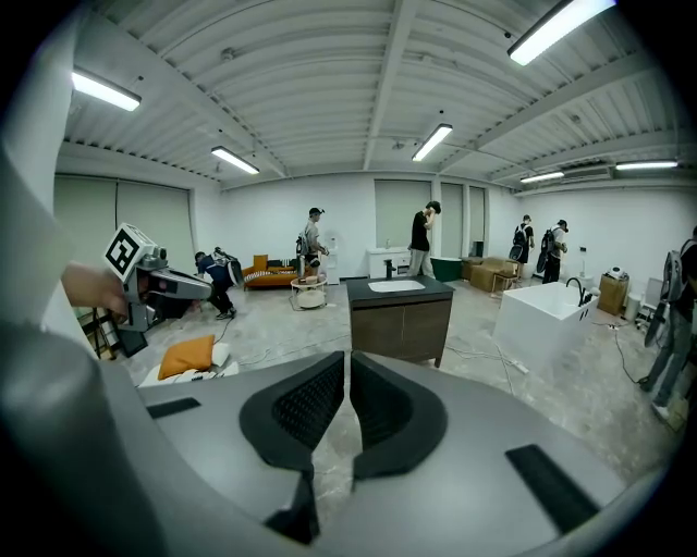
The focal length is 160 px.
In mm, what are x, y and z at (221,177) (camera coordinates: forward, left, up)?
(3291, 3318, 2589)

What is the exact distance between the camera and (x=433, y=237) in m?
3.964

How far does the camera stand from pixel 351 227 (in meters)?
3.952

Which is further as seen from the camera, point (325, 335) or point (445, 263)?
point (445, 263)

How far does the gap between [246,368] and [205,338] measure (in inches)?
19.17

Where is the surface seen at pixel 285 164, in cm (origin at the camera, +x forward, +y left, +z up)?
(324.6, 145.7, 258.8)

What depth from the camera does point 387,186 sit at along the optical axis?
380.5 centimetres

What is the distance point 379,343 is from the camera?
117.9 centimetres

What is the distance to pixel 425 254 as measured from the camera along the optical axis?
9.227 ft

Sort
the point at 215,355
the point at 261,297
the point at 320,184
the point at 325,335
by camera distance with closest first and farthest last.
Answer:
the point at 215,355 → the point at 325,335 → the point at 261,297 → the point at 320,184

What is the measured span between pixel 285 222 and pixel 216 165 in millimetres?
2131

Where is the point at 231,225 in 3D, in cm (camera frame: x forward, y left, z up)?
(401.5, 334.2, 146.5)

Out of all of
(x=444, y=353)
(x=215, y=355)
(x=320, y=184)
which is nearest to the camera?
(x=215, y=355)

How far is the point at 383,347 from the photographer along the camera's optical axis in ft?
3.911

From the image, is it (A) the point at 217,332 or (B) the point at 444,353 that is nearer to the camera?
(B) the point at 444,353

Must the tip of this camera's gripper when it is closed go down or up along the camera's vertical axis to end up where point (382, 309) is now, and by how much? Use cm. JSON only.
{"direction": "down", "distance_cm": 16.8}

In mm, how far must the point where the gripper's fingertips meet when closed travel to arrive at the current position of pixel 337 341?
1859

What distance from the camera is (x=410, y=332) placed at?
1.174m

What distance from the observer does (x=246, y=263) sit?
4.265 metres

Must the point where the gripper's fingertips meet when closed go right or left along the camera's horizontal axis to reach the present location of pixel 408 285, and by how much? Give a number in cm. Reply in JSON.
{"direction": "right", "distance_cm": 48.5}

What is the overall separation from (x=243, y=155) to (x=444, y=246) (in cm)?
514.1

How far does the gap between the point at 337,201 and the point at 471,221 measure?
3774 millimetres

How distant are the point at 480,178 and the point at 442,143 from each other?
7.594 feet

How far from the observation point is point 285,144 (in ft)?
7.865

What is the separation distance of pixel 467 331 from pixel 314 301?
7.521 ft

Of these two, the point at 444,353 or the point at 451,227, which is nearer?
the point at 444,353

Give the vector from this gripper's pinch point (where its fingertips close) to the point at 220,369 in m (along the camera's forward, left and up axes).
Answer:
(0.903, 1.005, -0.673)
